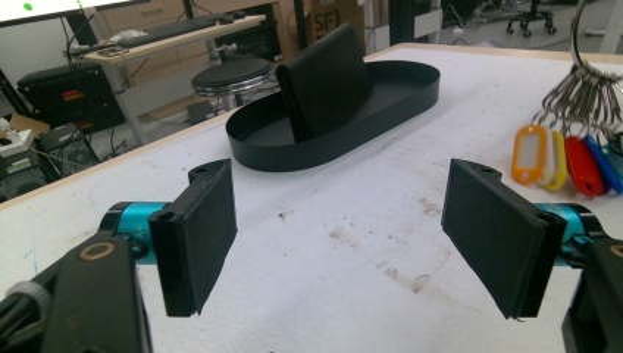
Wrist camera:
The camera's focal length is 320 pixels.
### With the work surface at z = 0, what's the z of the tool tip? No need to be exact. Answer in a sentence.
The fingertips are 98 mm off the work surface.

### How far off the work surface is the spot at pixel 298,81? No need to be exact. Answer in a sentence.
Relative to the work surface, the height of the spot at pixel 298,81 is 74 mm.

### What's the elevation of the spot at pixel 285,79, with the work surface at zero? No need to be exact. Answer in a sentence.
Measured up from the work surface, the spot at pixel 285,79 is at 80 mm.

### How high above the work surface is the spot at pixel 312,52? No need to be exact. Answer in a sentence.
Relative to the work surface, the height of the spot at pixel 312,52 is 90 mm.

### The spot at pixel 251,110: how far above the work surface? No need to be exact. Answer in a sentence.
Relative to the work surface, the height of the spot at pixel 251,110 is 22 mm.

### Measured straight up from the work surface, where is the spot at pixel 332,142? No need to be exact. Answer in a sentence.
Relative to the work surface, the height of the spot at pixel 332,142 is 20 mm.

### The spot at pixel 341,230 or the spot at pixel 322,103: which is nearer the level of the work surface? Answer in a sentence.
Of the spot at pixel 341,230 and the spot at pixel 322,103, the spot at pixel 341,230 is lower.

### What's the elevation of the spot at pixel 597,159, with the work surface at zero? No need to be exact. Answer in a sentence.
The spot at pixel 597,159 is 20 mm above the work surface.

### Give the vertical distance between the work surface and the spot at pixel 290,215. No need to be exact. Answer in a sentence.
Measured up from the work surface, the spot at pixel 290,215 is at 0 mm.

